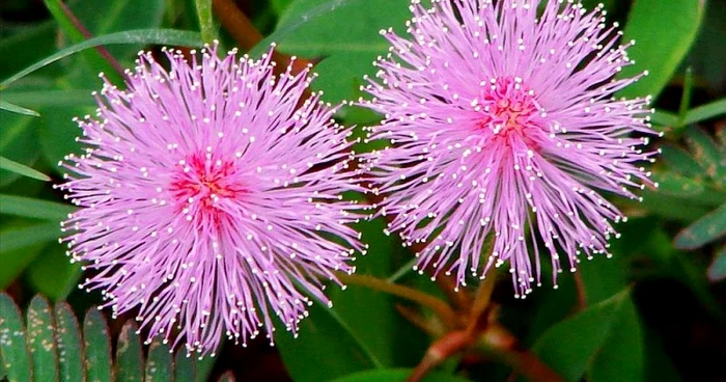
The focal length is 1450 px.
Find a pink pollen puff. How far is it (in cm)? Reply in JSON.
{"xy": [212, 198], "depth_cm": 9.1}
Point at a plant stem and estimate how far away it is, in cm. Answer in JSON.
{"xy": [406, 295], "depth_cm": 9.8}
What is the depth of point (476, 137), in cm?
9.0
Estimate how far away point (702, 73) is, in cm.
11.6
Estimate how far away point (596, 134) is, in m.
0.090
